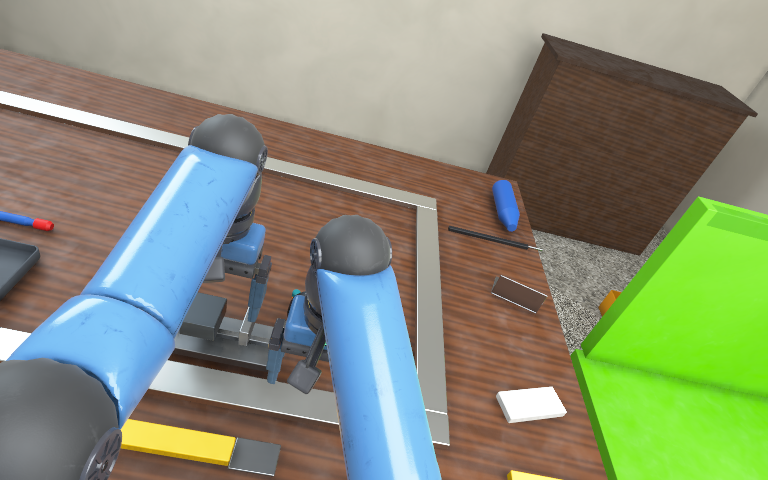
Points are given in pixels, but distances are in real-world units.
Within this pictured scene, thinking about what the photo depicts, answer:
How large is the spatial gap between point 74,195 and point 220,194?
25.86 inches

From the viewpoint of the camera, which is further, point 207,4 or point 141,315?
point 207,4

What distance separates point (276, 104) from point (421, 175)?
6.144ft

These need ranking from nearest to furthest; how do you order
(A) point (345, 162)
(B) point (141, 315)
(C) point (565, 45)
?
(B) point (141, 315)
(A) point (345, 162)
(C) point (565, 45)

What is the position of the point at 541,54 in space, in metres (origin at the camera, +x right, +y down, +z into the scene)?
(0.787, -0.927, 2.436)

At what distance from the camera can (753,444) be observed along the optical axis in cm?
125.6

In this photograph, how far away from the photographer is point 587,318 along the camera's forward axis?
2273 mm

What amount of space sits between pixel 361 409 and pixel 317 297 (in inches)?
5.05

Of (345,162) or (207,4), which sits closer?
(345,162)

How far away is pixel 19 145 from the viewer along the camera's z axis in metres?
0.99

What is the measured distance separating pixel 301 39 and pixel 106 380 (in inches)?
104.83

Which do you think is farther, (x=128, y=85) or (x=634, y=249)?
(x=634, y=249)

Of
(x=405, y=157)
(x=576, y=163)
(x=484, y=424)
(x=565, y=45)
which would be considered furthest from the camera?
(x=576, y=163)

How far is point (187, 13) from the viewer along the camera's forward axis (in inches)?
103.14

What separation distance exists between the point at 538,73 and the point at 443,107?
24.26 inches

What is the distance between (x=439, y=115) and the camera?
114.18 inches

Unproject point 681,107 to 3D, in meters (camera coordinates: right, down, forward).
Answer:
(1.388, -0.618, 2.274)

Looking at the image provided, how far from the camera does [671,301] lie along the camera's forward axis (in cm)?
119.3

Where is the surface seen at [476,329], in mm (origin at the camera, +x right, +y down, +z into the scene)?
(175, 169, 922)

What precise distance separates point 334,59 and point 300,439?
95.70 inches

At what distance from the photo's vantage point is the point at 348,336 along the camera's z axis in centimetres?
40.8

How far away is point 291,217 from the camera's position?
103.8cm

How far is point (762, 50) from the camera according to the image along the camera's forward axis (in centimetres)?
257.9
